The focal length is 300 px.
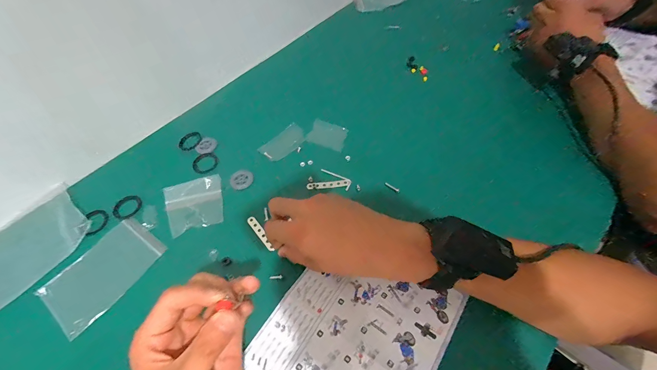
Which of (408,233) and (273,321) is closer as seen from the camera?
(408,233)

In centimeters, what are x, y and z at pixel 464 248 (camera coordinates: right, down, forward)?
(12.1, 5.6, 26.3)

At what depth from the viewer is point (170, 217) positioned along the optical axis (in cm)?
39.3

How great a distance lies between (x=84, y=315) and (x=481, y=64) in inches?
29.58

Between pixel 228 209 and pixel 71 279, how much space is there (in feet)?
0.64

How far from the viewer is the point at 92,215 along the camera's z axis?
40.7cm

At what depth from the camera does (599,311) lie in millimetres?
267

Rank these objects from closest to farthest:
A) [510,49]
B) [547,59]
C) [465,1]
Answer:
[547,59], [510,49], [465,1]

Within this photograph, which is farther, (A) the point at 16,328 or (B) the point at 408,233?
(A) the point at 16,328

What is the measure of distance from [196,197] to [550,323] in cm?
43.8

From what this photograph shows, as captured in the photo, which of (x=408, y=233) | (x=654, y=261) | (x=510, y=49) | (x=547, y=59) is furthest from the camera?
(x=510, y=49)

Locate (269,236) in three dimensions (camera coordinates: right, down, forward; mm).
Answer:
(-69, 60, 346)

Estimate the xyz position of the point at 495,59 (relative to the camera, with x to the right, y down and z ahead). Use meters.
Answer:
(0.325, -0.243, 0.574)

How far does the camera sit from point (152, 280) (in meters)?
0.35

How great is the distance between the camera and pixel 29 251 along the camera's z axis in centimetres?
38.0

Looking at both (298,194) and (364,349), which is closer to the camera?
(364,349)

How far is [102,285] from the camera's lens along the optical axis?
13.80 inches

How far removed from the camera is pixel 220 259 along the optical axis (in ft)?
1.19

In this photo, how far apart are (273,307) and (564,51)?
0.53 meters

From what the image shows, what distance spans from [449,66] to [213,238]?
1.963 feet

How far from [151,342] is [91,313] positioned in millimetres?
188

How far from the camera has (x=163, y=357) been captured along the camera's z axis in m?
0.21

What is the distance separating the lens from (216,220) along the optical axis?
39.0 centimetres
